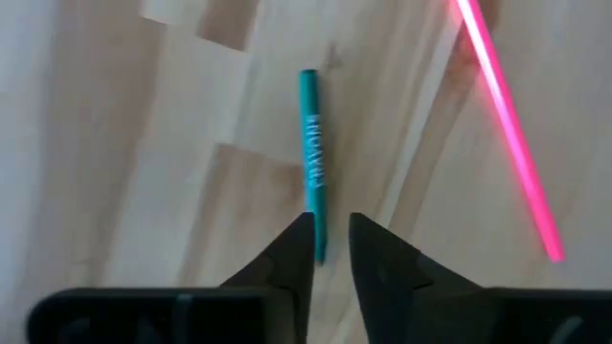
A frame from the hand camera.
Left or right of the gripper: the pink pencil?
It's right for the pink pencil.
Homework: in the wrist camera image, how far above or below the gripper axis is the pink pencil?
About 6.3 centimetres up.
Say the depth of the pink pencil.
It's about 13.9 centimetres away.
